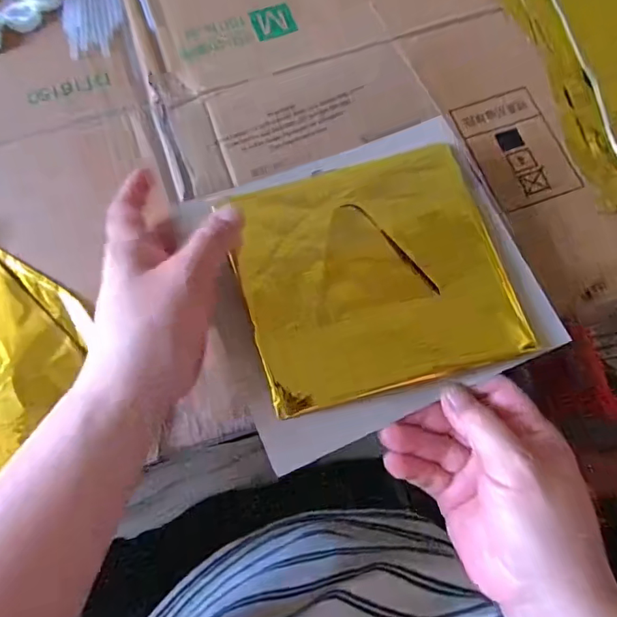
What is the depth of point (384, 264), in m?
0.286
